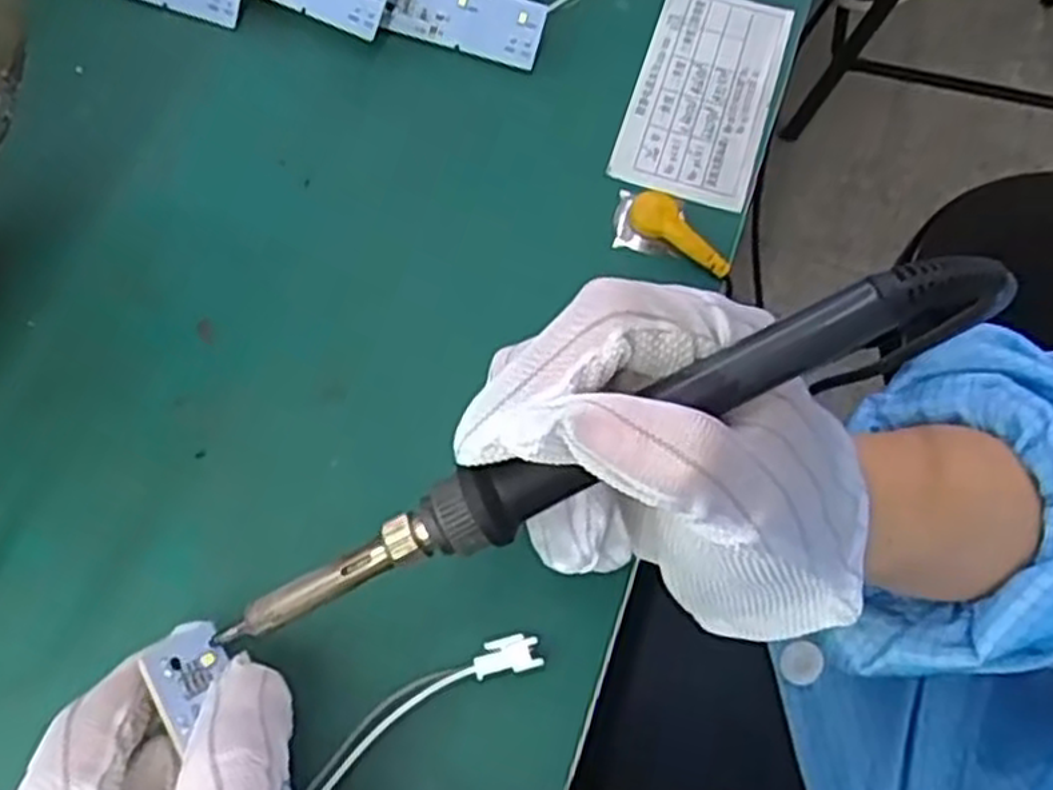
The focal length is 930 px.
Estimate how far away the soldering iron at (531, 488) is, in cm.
22.0
